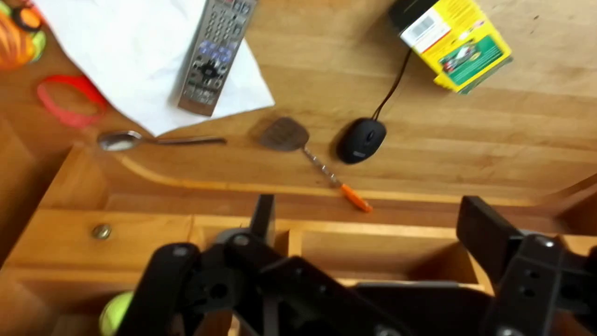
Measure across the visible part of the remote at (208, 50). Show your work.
Physical span ≈ 5.4 cm
Opposite edges: (191, 44), (234, 60)
Span in the image = √((234 − 191)² + (60 − 44)²) = 46 px
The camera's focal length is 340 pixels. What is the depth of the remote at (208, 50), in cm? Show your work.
Depth = focal length × physical span / span in the image = 340 × 5.4 / 46 = 39.9 cm
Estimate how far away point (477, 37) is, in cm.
38.4
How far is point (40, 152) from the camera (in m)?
0.547
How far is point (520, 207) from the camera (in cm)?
72.3
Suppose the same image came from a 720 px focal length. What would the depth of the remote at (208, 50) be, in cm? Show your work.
Depth = focal length × physical span / span in the image = 720 × 5.4 / 46 = 84.5 cm
